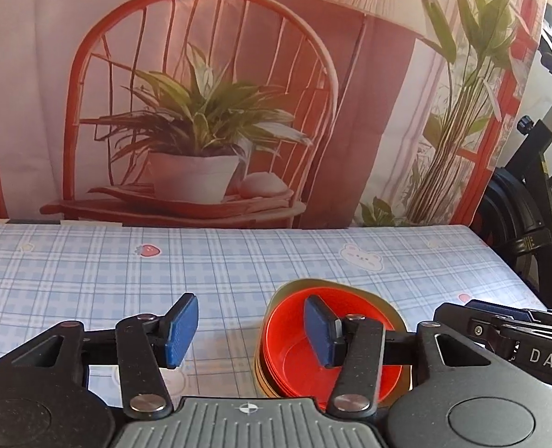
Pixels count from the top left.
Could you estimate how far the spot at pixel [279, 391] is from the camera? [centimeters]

22.4

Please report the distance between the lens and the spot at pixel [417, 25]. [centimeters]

43.1

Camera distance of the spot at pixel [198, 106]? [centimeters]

42.3

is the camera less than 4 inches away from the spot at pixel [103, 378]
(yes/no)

No

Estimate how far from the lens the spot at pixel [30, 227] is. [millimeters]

357

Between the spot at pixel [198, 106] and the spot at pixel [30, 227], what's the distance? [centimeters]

26.9

